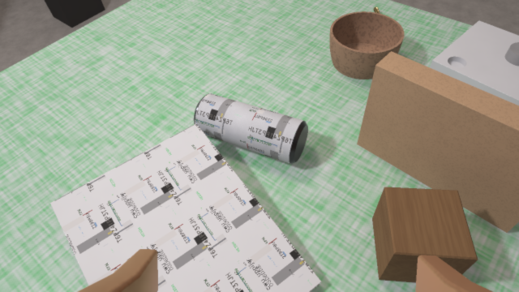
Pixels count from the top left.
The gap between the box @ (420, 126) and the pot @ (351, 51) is 3.6 inches.
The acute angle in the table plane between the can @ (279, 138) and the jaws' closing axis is 24°.
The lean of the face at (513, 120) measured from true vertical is 90°.
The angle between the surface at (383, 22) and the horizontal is 87°.
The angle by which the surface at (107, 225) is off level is 8°.
